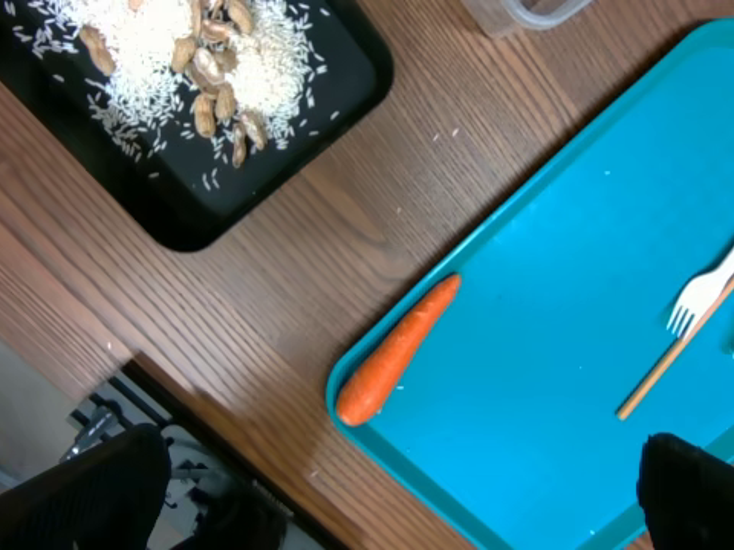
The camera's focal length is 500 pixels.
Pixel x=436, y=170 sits 34.5 centimetres from the camera.
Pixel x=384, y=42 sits 32.0 centimetres from the camera.
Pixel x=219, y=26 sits 30.9 centimetres from the camera.
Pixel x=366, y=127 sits 33.8 centimetres from the camera.
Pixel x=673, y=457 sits 8.1 centimetres from the camera.
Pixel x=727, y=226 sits 35.1 centimetres from the camera.
